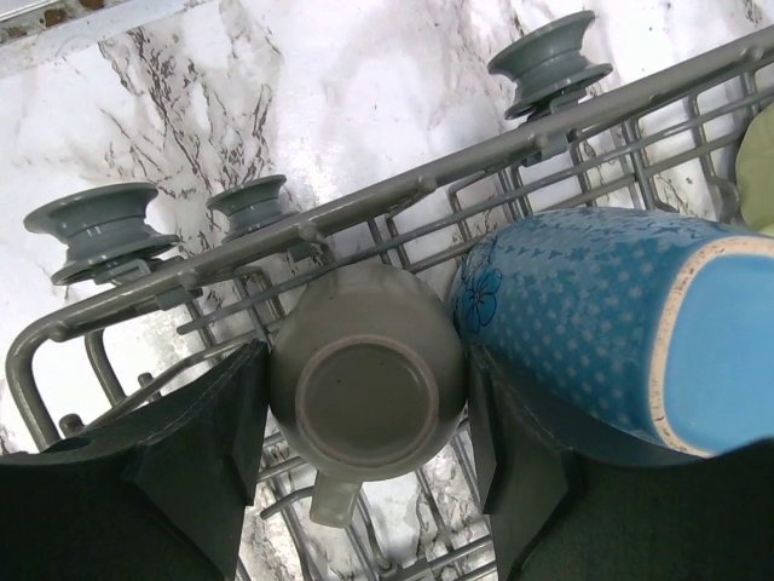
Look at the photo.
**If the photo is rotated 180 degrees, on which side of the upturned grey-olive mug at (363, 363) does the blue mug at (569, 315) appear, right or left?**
Left.

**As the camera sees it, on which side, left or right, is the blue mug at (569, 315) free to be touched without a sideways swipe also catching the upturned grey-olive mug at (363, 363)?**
Right.

